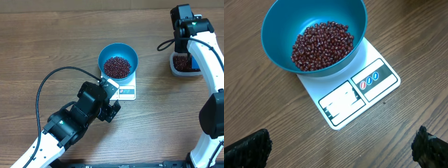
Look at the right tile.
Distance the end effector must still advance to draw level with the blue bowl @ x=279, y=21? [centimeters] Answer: ~21.6 centimeters
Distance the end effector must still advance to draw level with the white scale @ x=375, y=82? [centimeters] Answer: ~17.8 centimeters
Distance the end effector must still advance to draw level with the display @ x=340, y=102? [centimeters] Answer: ~15.8 centimeters
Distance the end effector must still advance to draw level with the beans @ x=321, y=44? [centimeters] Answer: ~20.4 centimeters
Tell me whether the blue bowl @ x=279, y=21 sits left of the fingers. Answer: Yes
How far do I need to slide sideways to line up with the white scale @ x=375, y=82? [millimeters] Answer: 55 millimeters right
